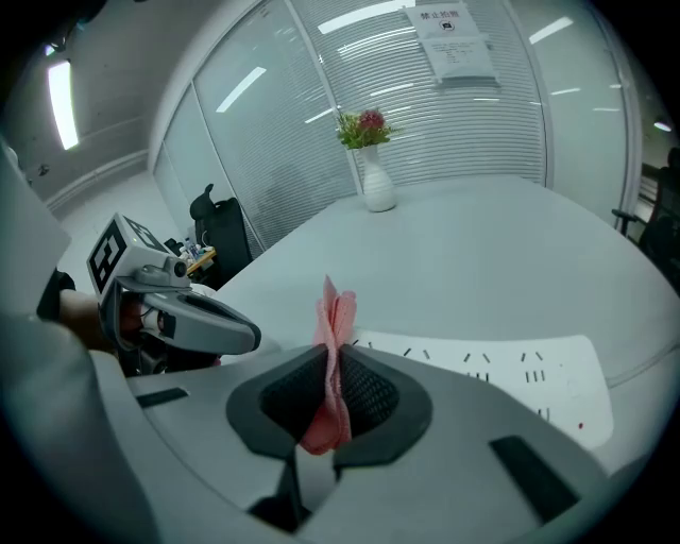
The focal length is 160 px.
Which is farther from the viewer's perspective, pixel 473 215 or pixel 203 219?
pixel 203 219

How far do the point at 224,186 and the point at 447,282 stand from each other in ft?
6.418

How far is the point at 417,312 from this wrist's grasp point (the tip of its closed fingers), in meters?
0.115

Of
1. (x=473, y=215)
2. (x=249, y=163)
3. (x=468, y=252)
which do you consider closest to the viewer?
(x=468, y=252)

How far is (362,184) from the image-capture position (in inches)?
35.76

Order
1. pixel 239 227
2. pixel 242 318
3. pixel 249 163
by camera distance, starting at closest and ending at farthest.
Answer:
1. pixel 242 318
2. pixel 239 227
3. pixel 249 163

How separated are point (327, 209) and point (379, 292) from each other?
0.690m

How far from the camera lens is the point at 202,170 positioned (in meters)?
1.337

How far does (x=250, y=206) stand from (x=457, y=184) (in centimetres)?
163.7

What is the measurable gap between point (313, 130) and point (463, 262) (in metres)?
1.093

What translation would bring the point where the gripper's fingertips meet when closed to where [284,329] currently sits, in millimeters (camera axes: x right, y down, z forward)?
(-67, 35, 104)

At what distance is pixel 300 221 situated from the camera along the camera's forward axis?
1.288m

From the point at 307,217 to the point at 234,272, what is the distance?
0.712 m

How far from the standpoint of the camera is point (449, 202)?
40.3cm

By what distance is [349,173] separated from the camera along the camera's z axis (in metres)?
0.912

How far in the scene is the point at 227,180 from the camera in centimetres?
129.9

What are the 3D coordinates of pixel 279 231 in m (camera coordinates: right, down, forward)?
(-0.541, -0.342, 1.454)

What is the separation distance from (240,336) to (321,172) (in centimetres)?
110.0

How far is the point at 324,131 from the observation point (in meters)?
0.797

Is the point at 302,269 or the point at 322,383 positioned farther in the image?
the point at 302,269

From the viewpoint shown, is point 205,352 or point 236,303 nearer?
point 205,352

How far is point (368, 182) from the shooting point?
46.7 cm

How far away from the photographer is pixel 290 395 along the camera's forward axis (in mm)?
67

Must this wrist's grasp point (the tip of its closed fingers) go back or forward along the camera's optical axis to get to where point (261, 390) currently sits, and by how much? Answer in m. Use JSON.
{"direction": "back", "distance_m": 0.055}

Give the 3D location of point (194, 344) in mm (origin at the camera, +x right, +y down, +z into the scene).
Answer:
(-111, 61, 93)

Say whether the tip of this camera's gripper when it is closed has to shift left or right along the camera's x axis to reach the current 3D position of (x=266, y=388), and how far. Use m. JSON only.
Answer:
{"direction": "left", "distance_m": 0.023}

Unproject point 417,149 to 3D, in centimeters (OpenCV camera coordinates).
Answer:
(41.1, -60.6, 66.4)
